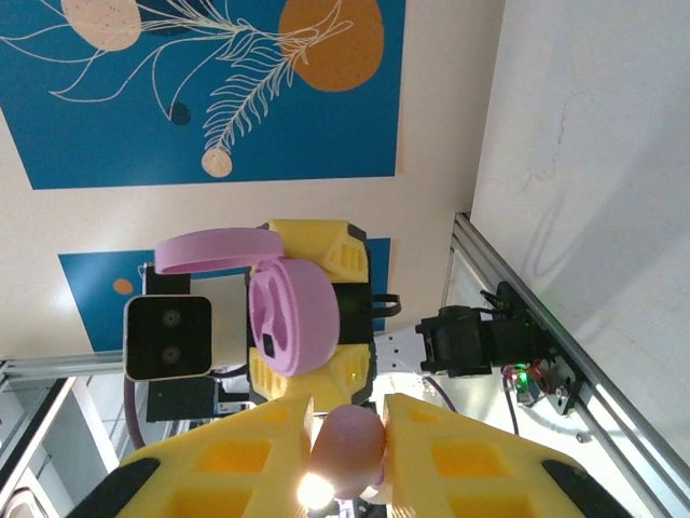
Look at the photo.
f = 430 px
Give the depth of the earbud seen at column 350, row 454 relative to the camera.
Answer: The earbud seen at column 350, row 454 lies at roughly 0.083 meters from the camera.
How far is the case seen at column 292, row 317 from me, looking through this camera?
Answer: The camera's distance to the case seen at column 292, row 317 comes out to 0.128 meters.
Depth estimate for the surface at column 663, row 207, please.
Answer: Measured from the camera, the surface at column 663, row 207 is 0.349 meters away.
How much distance separates the camera from the surface at column 452, row 413?
Answer: The scene depth at the surface at column 452, row 413 is 0.078 meters.
Can you measure the case seen at column 292, row 317 to the earbud seen at column 350, row 454?
Answer: The Euclidean distance from the case seen at column 292, row 317 to the earbud seen at column 350, row 454 measures 0.052 meters.
How far is the surface at column 270, row 98 from me, looking through this camera?
Answer: The estimated depth of the surface at column 270, row 98 from the camera is 0.669 meters.
